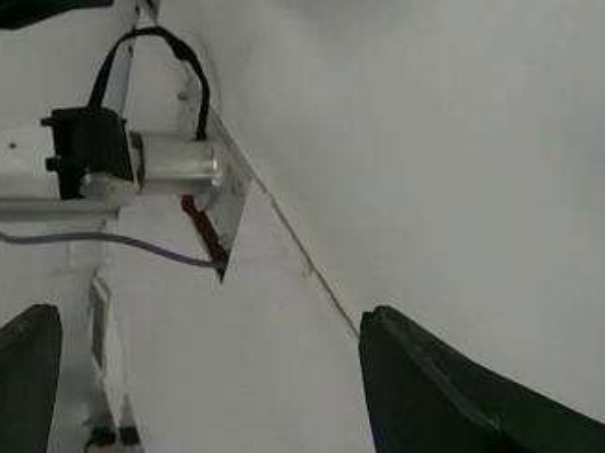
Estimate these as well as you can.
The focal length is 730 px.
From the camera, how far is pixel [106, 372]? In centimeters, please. 112.6
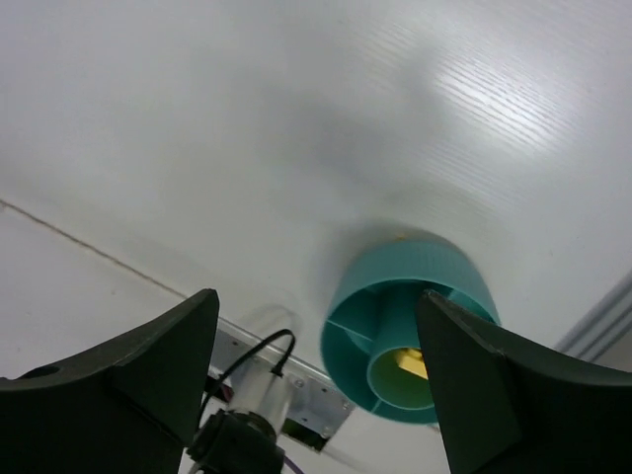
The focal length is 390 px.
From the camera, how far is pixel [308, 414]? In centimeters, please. 45.3
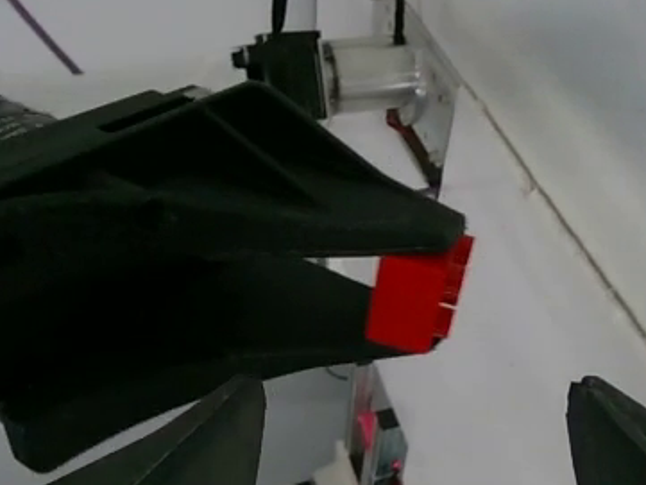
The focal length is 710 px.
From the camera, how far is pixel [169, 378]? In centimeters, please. 20.3
